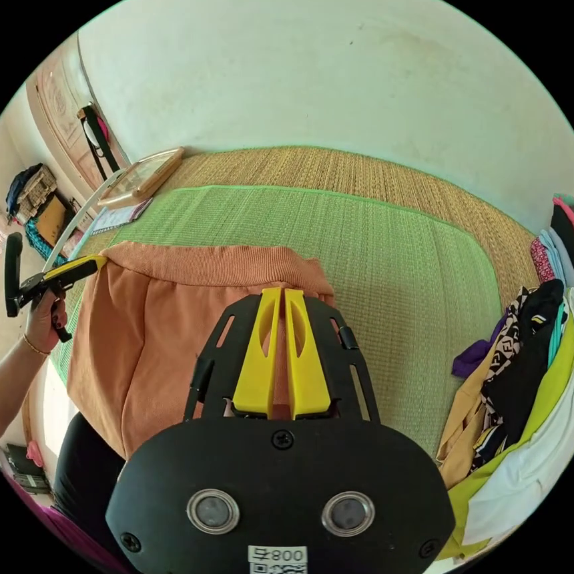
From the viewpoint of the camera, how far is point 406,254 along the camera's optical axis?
0.380 m

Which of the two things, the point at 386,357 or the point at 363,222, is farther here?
the point at 363,222

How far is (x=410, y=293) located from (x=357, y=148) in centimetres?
59.4

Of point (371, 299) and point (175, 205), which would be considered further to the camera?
point (175, 205)

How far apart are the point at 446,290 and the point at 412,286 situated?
97 mm

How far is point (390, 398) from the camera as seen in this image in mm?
252

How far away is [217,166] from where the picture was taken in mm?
624

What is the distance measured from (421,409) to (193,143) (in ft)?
3.959

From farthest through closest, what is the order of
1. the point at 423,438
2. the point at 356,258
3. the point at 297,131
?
the point at 297,131 > the point at 356,258 > the point at 423,438

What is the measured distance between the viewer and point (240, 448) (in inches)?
1.57

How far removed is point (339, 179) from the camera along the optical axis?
518 mm

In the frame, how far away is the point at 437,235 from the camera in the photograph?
0.401 metres

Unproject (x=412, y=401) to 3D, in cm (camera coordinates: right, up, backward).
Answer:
(22.0, -19.4, -24.2)

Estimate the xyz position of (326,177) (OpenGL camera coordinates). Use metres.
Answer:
(0.123, 0.341, -0.523)

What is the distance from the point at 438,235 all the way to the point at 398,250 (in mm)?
162

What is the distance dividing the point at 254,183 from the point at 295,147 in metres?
0.276

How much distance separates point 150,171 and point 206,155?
0.270 meters

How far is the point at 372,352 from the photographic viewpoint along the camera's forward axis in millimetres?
294

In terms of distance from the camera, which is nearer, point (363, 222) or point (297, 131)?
point (363, 222)

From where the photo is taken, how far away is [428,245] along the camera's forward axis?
0.386 m

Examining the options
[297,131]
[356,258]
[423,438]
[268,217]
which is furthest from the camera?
[297,131]

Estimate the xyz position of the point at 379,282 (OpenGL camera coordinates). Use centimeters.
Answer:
(18.9, 1.0, -35.5)

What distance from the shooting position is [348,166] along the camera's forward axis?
54.9 cm
